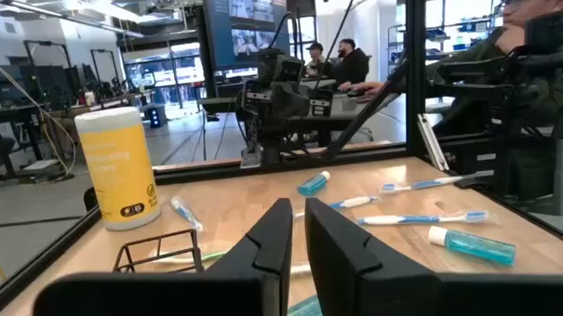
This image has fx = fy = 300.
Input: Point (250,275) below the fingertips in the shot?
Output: yes
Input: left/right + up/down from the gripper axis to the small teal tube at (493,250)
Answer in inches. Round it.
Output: right by 10 / down by 7
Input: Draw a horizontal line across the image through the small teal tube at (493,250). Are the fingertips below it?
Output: no
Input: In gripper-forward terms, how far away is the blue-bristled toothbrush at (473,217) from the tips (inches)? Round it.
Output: 11
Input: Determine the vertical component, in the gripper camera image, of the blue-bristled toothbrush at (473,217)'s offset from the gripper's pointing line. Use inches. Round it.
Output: down by 7
